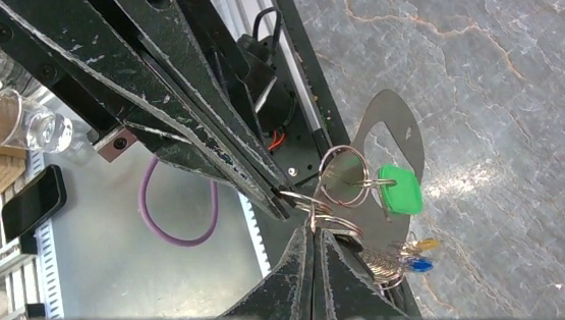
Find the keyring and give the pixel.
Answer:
[344,177]

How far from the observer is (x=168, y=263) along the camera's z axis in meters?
0.577

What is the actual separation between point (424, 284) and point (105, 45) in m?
0.367

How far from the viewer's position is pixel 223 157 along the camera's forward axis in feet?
0.489

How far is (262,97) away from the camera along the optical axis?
452mm

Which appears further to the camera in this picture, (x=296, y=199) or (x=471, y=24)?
(x=471, y=24)

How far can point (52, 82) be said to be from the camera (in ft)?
0.570

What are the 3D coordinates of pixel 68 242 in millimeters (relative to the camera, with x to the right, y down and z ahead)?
(-322, 125, 685)

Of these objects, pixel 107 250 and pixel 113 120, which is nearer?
pixel 113 120

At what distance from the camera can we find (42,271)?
69.8 cm

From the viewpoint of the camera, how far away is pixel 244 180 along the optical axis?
15.0 cm

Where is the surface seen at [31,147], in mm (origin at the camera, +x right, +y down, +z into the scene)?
(-383, -18, 706)

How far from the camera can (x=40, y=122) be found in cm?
69.5

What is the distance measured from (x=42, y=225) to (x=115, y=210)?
0.162 metres

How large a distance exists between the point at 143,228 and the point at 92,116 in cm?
44.5

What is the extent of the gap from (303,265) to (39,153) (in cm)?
78.3

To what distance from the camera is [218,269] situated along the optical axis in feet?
1.759

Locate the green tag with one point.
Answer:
(399, 191)

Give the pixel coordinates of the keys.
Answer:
(406, 257)

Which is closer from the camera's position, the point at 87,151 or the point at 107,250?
the point at 107,250
